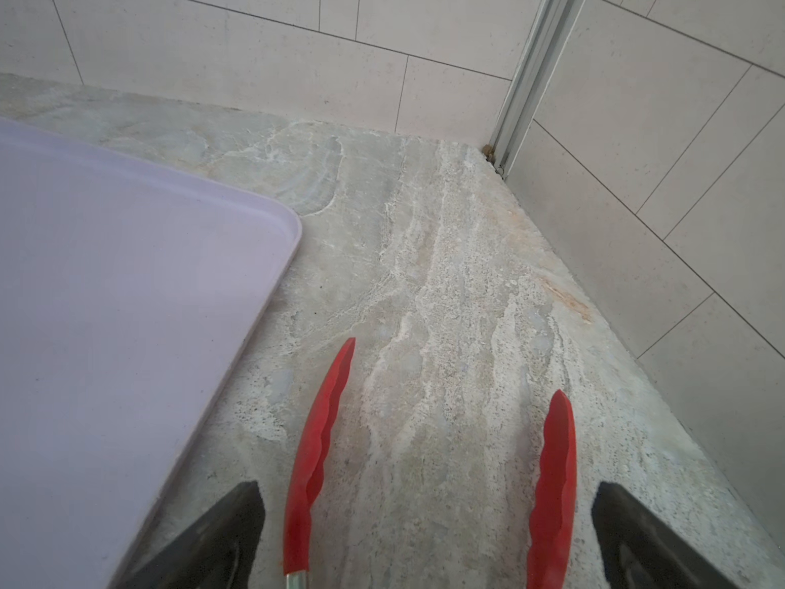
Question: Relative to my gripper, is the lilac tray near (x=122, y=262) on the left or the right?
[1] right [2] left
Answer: [2]

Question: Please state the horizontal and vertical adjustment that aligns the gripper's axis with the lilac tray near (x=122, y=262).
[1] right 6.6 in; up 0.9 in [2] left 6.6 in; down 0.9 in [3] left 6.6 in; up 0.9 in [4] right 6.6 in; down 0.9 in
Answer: [3]

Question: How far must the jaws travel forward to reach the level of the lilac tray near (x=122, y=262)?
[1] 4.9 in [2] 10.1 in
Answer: [1]

